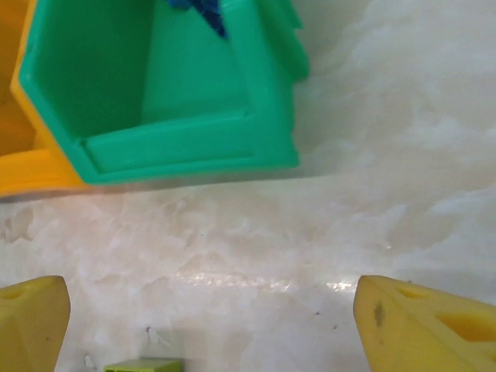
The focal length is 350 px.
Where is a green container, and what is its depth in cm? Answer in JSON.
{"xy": [141, 94], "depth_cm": 23.0}
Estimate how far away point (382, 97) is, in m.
0.155
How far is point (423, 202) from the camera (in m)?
0.136
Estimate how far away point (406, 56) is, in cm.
15.5
